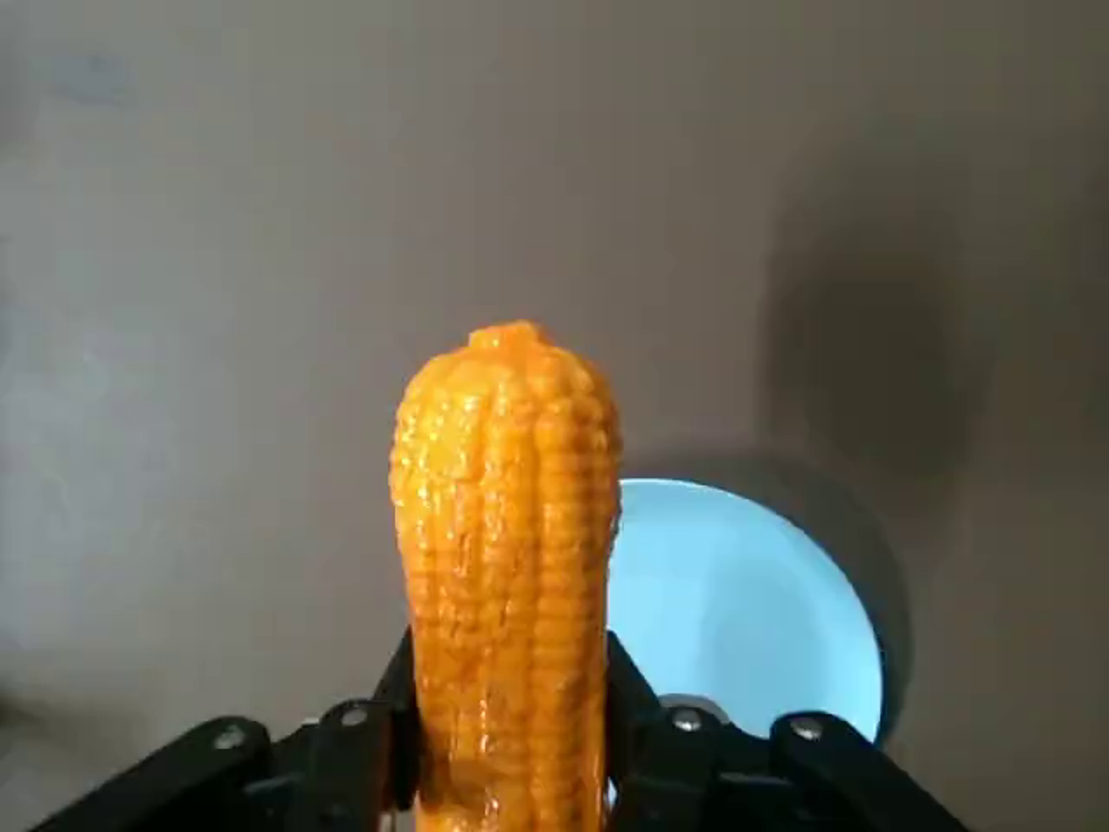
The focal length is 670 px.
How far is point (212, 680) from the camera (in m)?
0.277
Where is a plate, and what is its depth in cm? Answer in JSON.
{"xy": [733, 611], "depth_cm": 26.0}
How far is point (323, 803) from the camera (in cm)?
7.9
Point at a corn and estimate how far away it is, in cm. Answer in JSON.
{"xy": [506, 442], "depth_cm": 11.2}
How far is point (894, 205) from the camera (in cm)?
23.0
